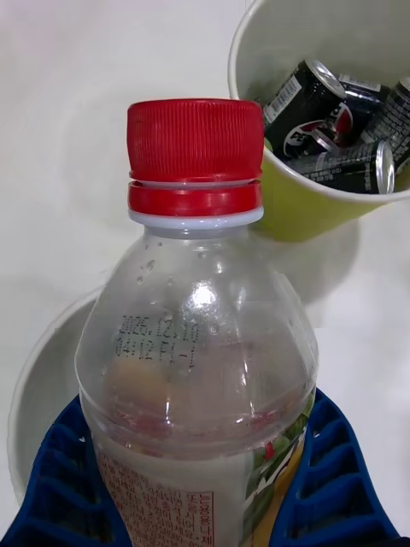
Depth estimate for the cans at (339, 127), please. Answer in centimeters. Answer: 35.7 centimeters.
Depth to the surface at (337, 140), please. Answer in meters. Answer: 0.364 meters.
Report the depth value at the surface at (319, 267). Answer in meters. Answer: 0.463 meters.
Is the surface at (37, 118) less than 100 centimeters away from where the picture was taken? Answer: Yes.
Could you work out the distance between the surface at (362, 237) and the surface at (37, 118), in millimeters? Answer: 504 millimeters.
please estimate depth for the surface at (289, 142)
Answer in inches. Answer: 13.0 inches.
